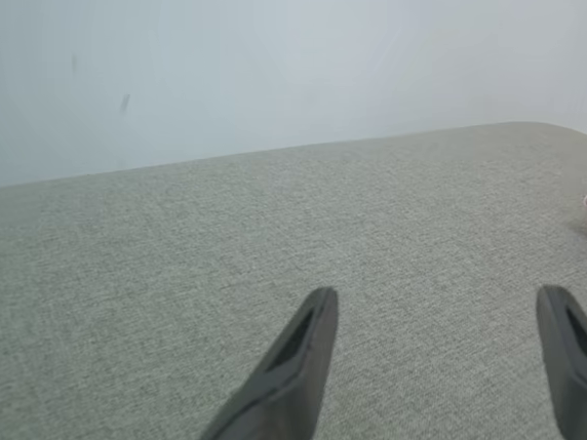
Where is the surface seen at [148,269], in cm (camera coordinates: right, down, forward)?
(-6.0, 2.2, 23.3)

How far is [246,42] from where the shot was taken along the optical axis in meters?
0.51

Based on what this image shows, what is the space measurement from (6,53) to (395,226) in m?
0.33

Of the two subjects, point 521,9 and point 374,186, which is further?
point 521,9

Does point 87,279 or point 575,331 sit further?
point 87,279

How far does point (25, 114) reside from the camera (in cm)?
46.4

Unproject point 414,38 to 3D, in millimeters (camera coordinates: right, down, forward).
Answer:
(138, -210, 583)

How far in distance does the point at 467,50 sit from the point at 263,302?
0.53 metres

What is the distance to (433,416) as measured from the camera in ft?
0.52

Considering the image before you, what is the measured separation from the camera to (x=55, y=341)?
189 millimetres

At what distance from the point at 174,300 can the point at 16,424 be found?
70mm

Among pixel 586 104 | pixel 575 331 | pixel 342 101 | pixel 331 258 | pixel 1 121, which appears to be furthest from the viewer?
pixel 586 104

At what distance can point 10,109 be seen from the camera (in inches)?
18.06

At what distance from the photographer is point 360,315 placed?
206mm

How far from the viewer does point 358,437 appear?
0.494ft

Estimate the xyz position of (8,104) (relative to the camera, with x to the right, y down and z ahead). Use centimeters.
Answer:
(-21.3, -8.7, 45.7)

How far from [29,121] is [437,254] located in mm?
363

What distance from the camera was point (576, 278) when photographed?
0.24 meters

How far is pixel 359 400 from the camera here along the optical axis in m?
0.16

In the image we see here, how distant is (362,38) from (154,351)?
46.1cm

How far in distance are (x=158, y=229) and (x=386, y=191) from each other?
5.67 inches

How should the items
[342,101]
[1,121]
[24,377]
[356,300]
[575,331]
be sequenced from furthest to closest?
[342,101]
[1,121]
[356,300]
[24,377]
[575,331]

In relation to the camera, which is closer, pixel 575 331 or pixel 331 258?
pixel 575 331
